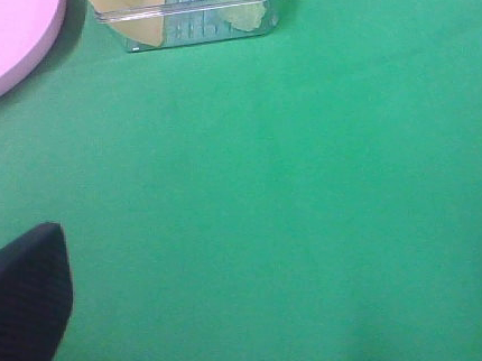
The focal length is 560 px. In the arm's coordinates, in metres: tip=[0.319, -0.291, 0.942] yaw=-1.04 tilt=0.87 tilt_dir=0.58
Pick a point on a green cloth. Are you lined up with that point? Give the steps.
Green cloth: pixel (279, 201)
Going straight down, the gripper lands at: (289, 354)
Gap right in the image ~ -0.003 m
Gap up in the image ~ 0.089 m
Image right, in the arm's axes = (cos(yaw), sin(yaw)) = (cos(-1.04), sin(-1.04)) = (0.506, -0.862)
Image up, in the arm's axes = (-sin(yaw), cos(yaw)) = (0.862, 0.506)
Move = gap right * image right + gap up * image up = -0.003 * (0.506, -0.862) + 0.089 * (0.862, 0.506) = (0.075, 0.048) m
New position = tip + move = (0.319, -0.291) + (0.075, 0.048) = (0.394, -0.243) m
Length of the move = sqrt(0.075**2 + 0.048**2) = 0.089 m
Lined up (within 0.02 m)? 0.089 >= 0.02, so no
